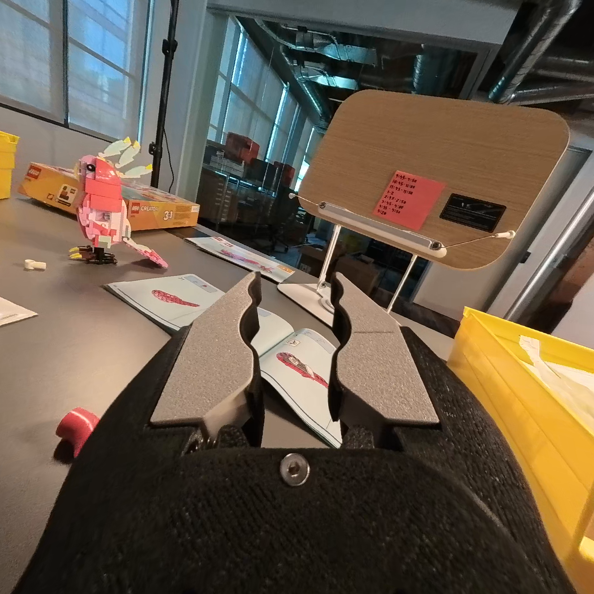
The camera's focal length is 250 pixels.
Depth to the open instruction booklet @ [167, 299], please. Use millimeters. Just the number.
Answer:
307
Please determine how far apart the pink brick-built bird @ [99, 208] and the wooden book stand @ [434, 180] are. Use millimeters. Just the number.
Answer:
459
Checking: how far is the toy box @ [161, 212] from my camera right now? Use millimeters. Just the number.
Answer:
539
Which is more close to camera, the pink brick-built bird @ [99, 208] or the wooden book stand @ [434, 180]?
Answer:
pink brick-built bird
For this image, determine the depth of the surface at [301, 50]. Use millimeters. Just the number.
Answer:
3372
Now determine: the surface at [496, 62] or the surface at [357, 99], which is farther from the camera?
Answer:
surface at [496, 62]
